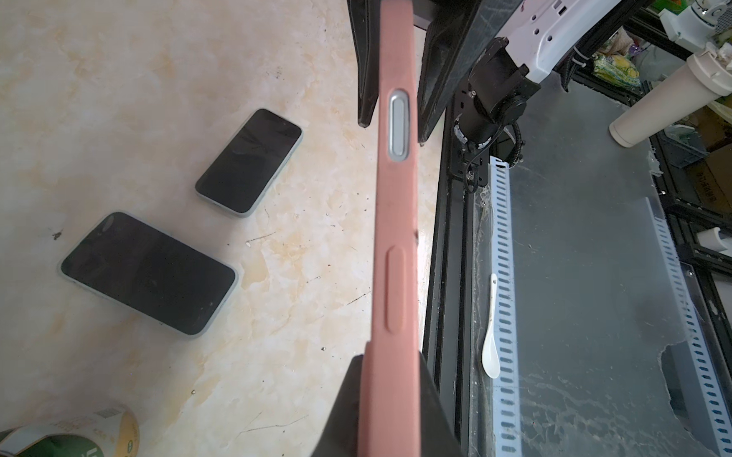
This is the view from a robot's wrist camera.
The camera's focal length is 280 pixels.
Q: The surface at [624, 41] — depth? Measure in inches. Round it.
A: 27
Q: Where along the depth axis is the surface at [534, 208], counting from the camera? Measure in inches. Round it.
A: 18
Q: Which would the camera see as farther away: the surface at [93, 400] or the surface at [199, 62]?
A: surface at [199, 62]
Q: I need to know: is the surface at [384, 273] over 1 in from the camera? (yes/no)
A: yes
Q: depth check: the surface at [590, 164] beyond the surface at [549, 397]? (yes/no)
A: yes
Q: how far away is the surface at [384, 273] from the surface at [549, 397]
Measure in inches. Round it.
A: 16
